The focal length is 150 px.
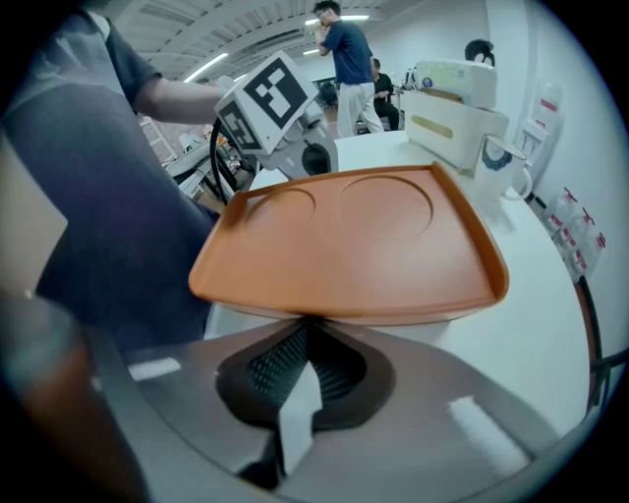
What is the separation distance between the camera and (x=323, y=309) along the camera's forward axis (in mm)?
97

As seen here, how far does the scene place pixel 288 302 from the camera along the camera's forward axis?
3.72 inches

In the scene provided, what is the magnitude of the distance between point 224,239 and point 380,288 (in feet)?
0.505

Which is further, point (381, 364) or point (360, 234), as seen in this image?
point (360, 234)

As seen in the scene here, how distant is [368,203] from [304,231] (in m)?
0.060

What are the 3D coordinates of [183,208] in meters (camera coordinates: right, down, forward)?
(-0.215, -0.066, 0.194)

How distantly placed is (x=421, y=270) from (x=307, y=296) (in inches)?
2.95

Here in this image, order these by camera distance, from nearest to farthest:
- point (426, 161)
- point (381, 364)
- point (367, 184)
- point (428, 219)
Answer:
1. point (381, 364)
2. point (428, 219)
3. point (367, 184)
4. point (426, 161)

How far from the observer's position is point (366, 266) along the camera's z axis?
0.094 m

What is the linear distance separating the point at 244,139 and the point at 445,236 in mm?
208

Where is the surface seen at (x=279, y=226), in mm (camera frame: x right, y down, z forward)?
(-31, -20, 133)

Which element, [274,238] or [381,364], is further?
[274,238]

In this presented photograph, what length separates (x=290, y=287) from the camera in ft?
0.327

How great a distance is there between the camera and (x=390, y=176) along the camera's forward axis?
13.0cm

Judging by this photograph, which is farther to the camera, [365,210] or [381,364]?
[365,210]

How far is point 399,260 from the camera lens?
0.089m

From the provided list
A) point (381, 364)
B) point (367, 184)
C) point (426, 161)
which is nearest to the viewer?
point (381, 364)

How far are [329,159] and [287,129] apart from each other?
0.086 metres

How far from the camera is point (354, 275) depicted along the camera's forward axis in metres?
0.093

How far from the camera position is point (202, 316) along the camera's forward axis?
0.188 metres

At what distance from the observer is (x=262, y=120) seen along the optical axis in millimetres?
107

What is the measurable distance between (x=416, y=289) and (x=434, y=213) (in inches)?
2.58

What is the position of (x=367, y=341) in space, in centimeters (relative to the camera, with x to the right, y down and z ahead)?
(2.9, 5.0, 7.0)
